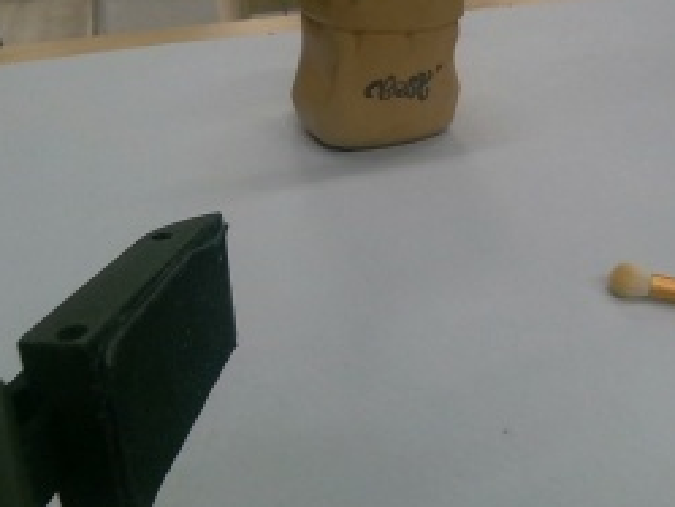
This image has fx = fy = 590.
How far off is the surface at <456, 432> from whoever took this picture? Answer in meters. 0.165
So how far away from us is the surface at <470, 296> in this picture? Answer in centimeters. 20.7
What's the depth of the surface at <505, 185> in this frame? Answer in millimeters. 262
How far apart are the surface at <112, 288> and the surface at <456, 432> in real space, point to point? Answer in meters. 0.117
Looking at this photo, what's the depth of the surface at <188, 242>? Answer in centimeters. 9.0
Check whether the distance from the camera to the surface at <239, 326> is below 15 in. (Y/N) Y
